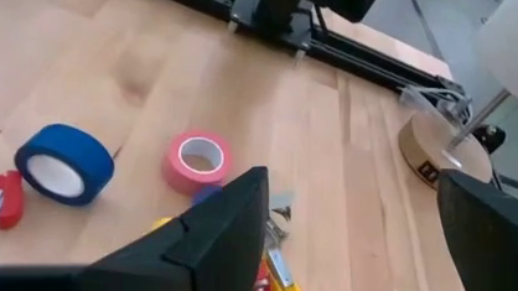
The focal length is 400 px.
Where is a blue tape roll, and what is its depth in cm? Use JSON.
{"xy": [63, 160], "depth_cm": 27.7}
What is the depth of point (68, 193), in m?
0.299
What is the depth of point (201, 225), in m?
0.070
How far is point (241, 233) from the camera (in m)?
0.080
